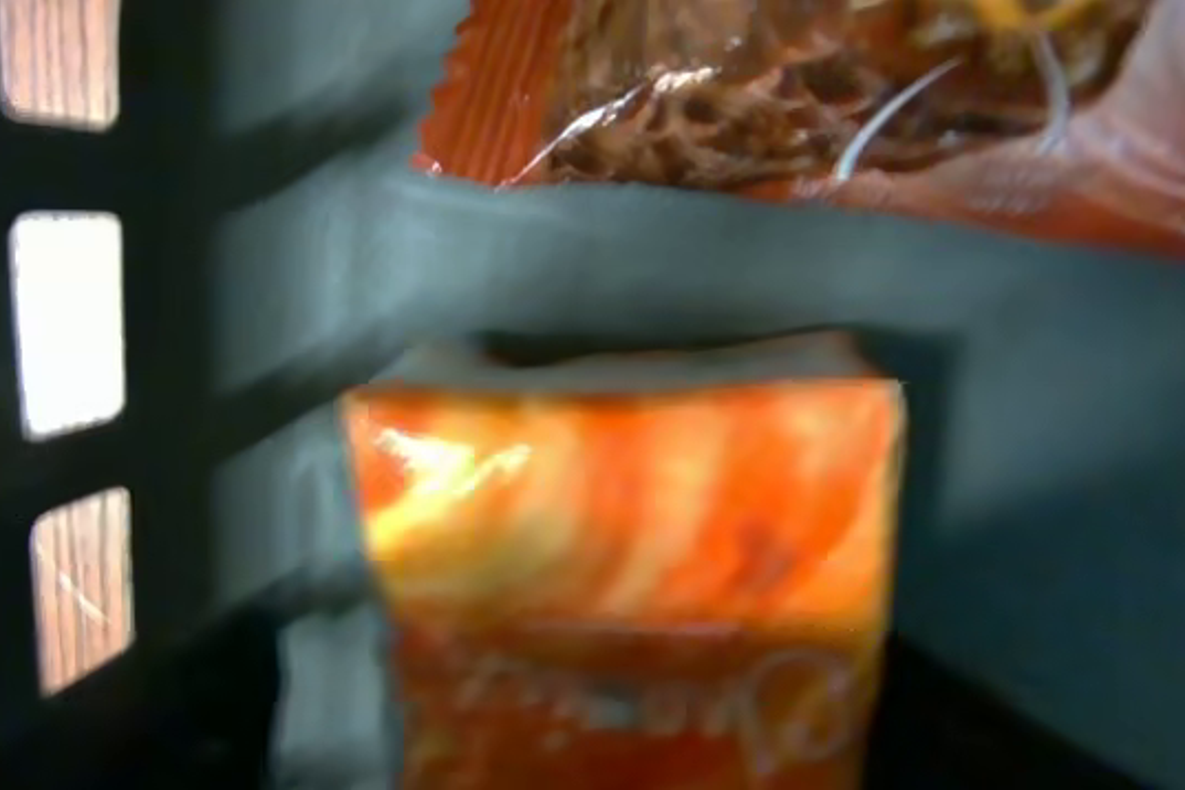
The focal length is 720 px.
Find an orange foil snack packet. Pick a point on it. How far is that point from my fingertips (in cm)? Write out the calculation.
Where the fingertips would meet: pixel (542, 647), depth ≈ 9.5 cm
Orange foil snack packet: pixel (630, 548), depth ≈ 7.0 cm
Forward = object depth − fingertip depth = 7.0 − 9.5 = -2.5 cm
Right of the fingertips ≈ 0.9 cm
Down from the fingertips ≈ -1.9 cm
Distance = √(forward² + right² + down²) = √((-2.5)² + 0.9² + (-1.9)²) = 3.3 cm
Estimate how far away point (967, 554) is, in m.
0.087
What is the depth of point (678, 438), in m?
0.067
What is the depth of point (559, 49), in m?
0.072
